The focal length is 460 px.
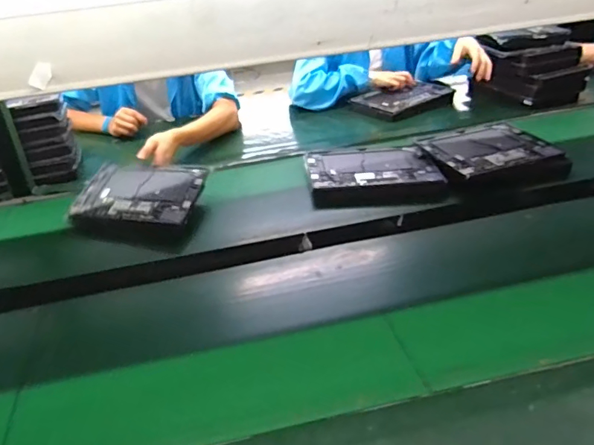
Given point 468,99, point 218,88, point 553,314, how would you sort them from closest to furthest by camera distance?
point 553,314, point 218,88, point 468,99

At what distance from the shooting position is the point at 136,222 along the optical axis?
0.85 meters

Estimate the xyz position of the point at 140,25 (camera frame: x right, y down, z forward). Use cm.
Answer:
(-9.6, -12.1, 26.4)

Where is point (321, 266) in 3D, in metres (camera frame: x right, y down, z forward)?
(0.034, 0.067, 0.767)

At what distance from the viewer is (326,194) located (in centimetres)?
92.6

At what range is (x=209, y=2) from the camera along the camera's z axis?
269 mm

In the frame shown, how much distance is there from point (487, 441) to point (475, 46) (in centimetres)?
94.1

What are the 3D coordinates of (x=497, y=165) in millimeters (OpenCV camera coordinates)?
(381, -116, 949)

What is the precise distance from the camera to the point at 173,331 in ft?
3.02

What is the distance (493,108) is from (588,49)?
38.8 centimetres

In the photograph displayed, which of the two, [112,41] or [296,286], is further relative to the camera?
[296,286]

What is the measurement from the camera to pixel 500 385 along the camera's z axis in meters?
0.59

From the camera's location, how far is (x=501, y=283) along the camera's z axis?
76.5 cm

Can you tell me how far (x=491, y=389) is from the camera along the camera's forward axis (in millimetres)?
587

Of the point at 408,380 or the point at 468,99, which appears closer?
the point at 408,380

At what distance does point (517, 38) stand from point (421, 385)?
97.7 cm

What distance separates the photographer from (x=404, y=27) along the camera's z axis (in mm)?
319

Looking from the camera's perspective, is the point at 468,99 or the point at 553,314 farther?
the point at 468,99

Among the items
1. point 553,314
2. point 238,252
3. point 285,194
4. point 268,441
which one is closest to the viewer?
point 268,441

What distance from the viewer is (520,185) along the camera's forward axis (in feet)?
3.04

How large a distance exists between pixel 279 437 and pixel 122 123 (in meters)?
0.94

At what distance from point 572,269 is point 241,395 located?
539 millimetres

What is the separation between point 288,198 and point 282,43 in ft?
2.07
